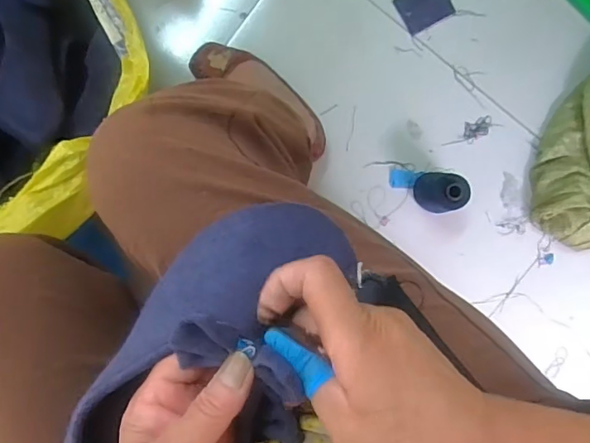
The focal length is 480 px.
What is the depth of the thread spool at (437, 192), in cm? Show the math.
Edge pixels: (412, 192), (471, 192)
True span ≈ 8.8 cm
Apparent span = 471 − 412 = 59 px
Distance from the camera = focal length × true span ÷ apparent span = 480 × 8.8 ÷ 59 = 71.6 cm
